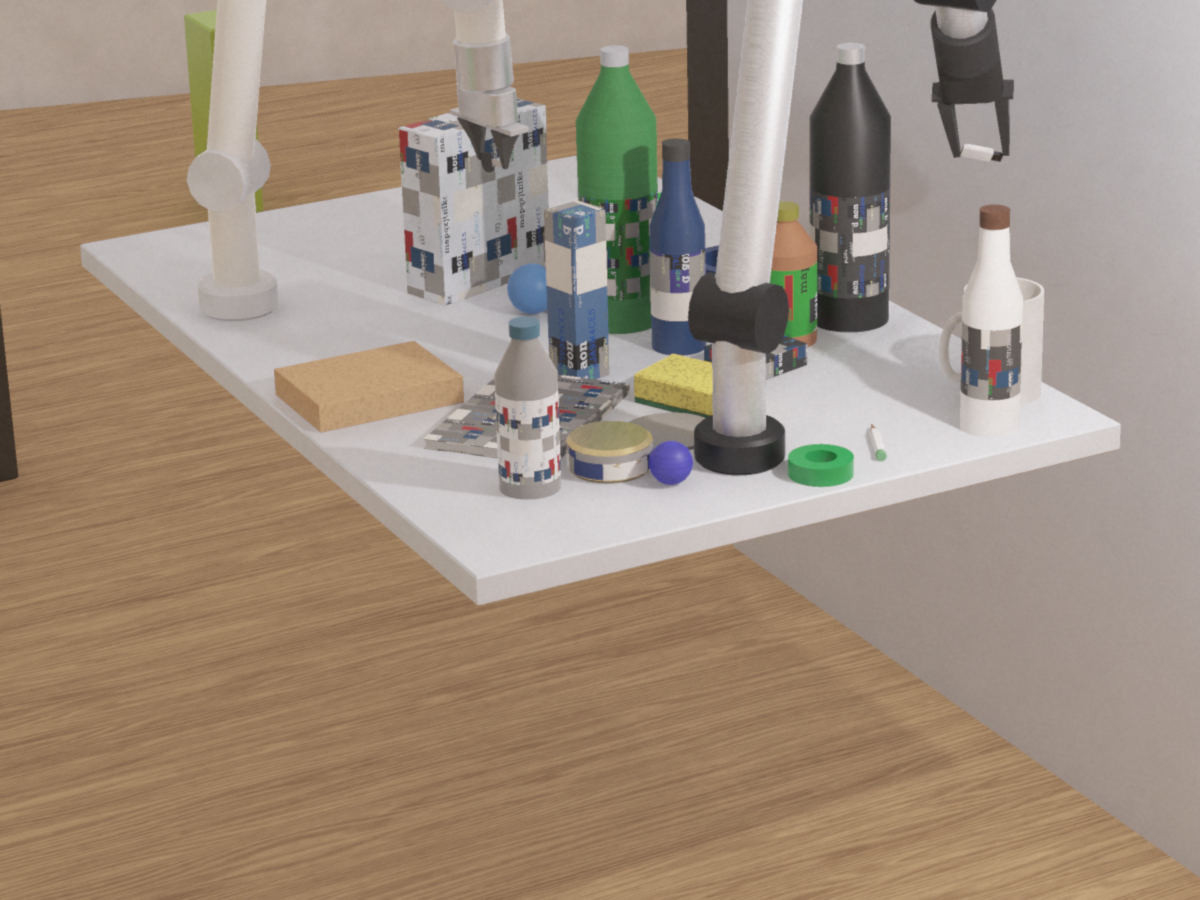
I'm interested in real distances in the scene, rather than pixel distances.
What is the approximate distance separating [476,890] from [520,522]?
72.2cm

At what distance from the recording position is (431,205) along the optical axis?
3461 mm

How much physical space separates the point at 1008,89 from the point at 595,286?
19.72 inches

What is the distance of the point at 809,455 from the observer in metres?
3.025

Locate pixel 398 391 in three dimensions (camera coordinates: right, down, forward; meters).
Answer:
(-0.208, -0.060, 3.178)

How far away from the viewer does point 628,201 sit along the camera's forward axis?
3340mm

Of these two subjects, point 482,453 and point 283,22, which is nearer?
point 482,453

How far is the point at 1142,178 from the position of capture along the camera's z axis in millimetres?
3322

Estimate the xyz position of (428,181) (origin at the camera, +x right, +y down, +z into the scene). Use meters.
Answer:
(-0.192, -0.301, 3.452)

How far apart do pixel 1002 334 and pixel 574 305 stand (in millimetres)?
459

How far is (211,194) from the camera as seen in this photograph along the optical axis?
11.212 ft

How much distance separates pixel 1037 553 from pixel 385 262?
0.846 m

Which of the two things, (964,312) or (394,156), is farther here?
(394,156)

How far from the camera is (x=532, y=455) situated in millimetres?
2962

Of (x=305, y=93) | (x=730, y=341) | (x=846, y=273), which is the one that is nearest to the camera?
(x=730, y=341)

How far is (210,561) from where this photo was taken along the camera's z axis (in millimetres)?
4359

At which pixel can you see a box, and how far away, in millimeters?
[471, 206], 3485 millimeters

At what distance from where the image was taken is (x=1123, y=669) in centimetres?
354.4
